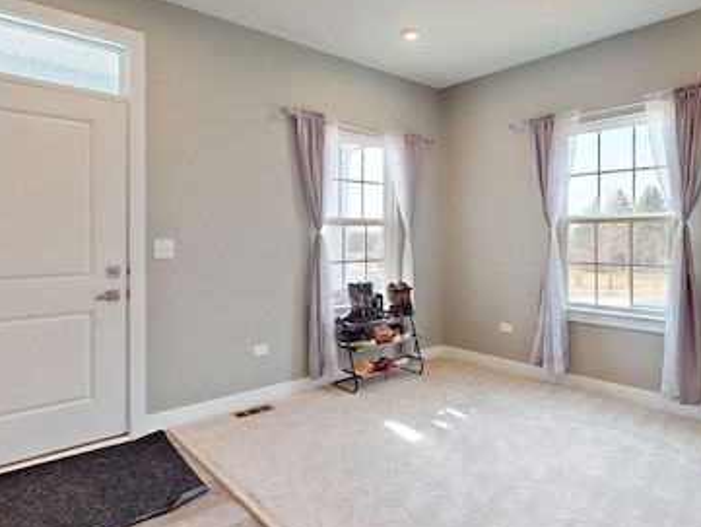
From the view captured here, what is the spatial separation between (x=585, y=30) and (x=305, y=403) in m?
3.40

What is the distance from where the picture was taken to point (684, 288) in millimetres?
3021

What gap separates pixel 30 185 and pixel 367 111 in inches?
101

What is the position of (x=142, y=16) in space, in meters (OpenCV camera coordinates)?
(-1.28, -1.55, 3.04)

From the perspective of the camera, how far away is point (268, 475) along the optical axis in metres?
2.58

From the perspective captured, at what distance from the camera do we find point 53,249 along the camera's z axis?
9.21 ft

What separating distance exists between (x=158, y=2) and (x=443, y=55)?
2.15m

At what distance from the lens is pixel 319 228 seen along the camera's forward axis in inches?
151

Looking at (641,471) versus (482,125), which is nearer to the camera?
(641,471)

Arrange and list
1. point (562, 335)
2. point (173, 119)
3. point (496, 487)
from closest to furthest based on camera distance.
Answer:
point (496, 487) < point (173, 119) < point (562, 335)

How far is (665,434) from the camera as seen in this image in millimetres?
2911

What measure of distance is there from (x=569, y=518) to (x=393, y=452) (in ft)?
3.24

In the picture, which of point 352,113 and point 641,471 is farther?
point 352,113

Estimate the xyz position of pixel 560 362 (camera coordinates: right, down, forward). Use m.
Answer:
(1.68, 0.78, 3.79)

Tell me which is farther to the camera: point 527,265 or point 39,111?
point 527,265

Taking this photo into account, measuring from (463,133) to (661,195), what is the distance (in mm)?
1923

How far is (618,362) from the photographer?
11.7 ft

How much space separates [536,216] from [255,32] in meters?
2.68

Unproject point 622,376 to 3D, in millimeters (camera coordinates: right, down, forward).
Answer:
(2048, 836, 3544)

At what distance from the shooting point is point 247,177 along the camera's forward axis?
11.5 feet

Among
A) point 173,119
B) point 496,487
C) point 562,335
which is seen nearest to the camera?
point 496,487

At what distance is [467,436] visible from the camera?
9.75 ft

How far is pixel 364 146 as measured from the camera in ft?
14.1
